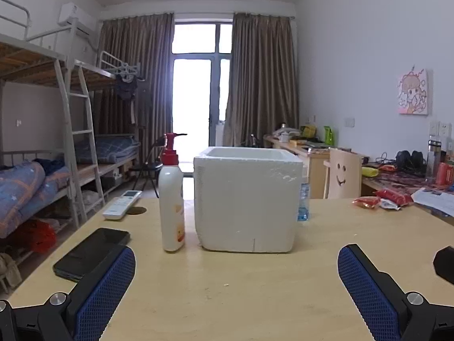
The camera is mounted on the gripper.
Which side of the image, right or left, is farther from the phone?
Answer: right
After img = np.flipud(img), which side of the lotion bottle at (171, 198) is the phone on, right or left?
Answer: left
